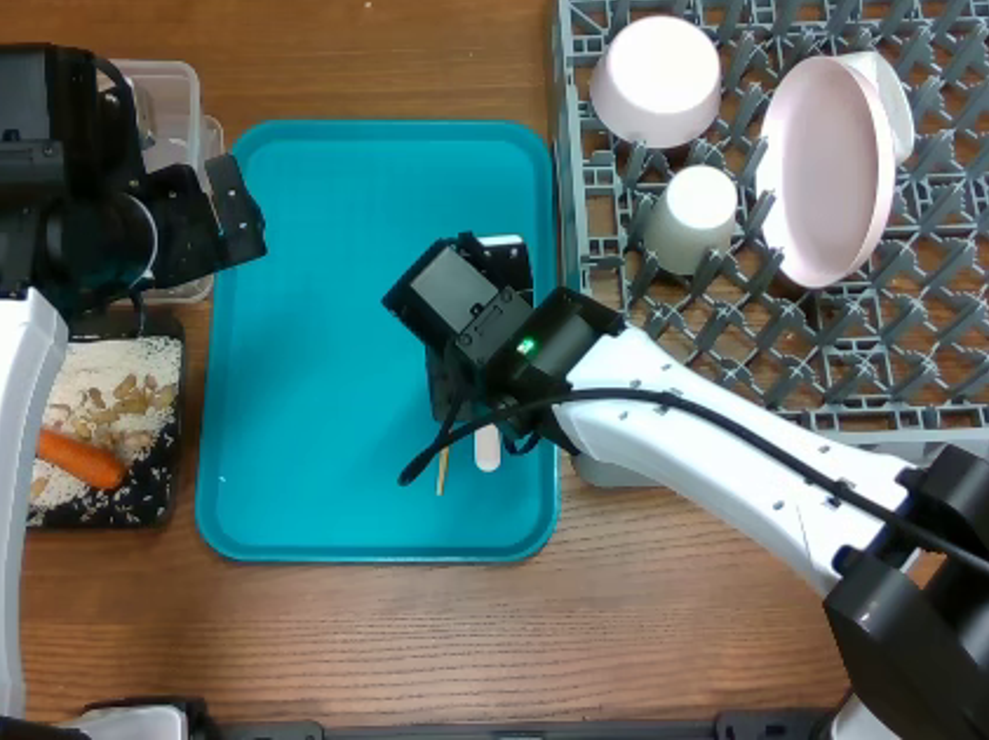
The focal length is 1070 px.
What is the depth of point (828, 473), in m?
0.470
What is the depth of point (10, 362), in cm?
45.0
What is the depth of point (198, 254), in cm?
64.5
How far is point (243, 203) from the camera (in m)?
0.658
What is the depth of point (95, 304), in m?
0.661
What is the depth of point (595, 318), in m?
0.580
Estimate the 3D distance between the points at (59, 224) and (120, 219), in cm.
11.0
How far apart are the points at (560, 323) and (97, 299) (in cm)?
28.8
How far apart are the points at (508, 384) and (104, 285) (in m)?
0.236
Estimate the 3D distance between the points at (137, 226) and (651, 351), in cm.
29.5
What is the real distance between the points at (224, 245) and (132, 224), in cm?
7.0
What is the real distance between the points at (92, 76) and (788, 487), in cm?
40.4
